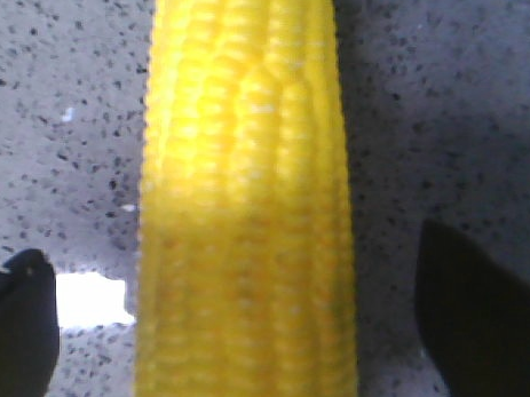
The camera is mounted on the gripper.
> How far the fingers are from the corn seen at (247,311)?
9 mm
